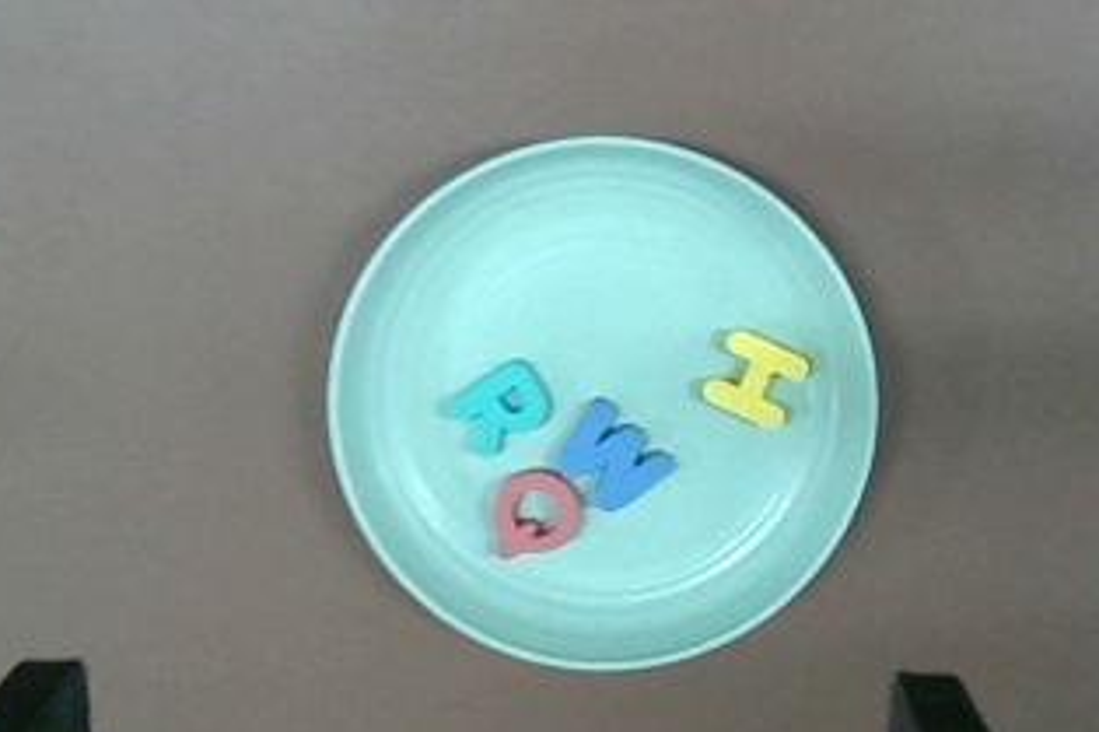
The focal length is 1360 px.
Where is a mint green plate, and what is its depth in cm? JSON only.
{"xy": [603, 264], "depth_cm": 51.1}
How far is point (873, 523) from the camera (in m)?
0.527
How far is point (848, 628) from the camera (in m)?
0.533
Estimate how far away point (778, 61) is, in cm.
50.6
